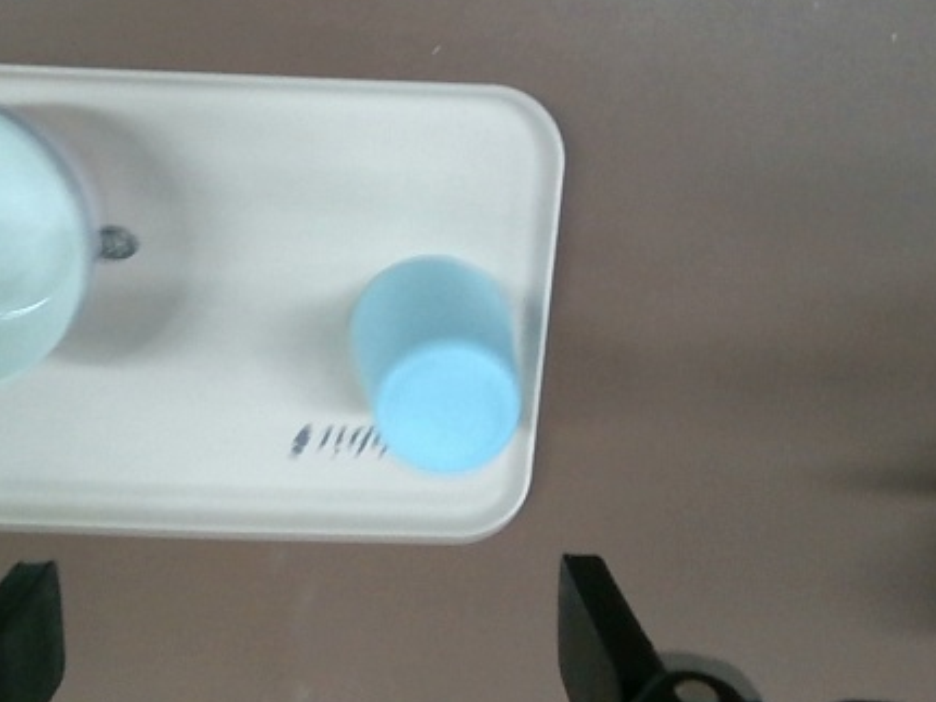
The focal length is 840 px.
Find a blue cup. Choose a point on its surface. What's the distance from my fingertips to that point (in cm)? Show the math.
Where the fingertips would meet: pixel (314, 573), depth ≈ 16.4 cm
Blue cup: pixel (431, 320), depth ≈ 33.3 cm
Forward = object depth − fingertip depth = 33.3 − 16.4 = 16.9 cm
Right of the fingertips ≈ 3.5 cm
Down from the fingertips ≈ -3.6 cm
Total distance = √(forward² + right² + down²) = √(16.9² + 3.5² + (-3.6)²) = 17.6 cm
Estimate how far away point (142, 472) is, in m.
0.410
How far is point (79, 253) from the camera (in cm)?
33.0
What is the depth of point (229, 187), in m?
0.373
